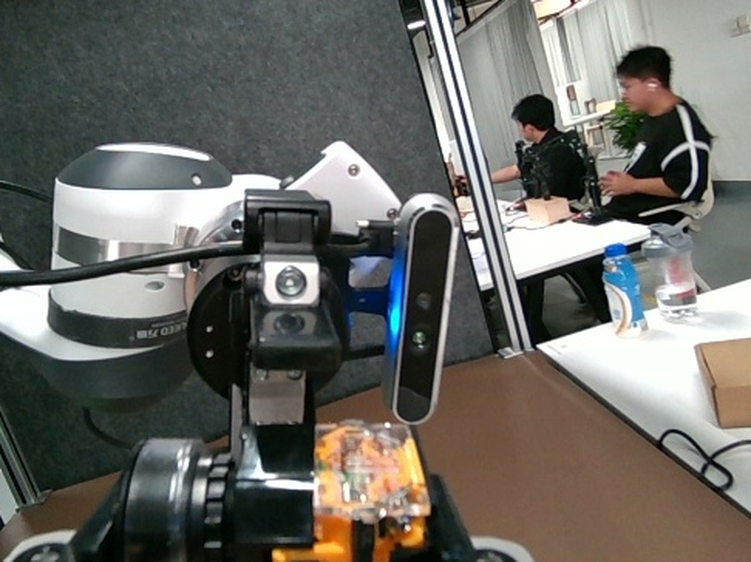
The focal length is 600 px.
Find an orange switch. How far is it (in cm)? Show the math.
Position in the image: (362, 502)
Edges: (314, 498), (426, 538)
Span in pixels = √((426 - 314)² + (538 - 498)²) = 119 px
Actual span ≈ 2.5 cm
Depth = focal length · actual span / span in pixels = 600 · 2.5 / 119 = 12.6 cm
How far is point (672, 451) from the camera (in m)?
0.839
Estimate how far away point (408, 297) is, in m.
0.198
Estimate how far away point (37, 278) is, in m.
0.267
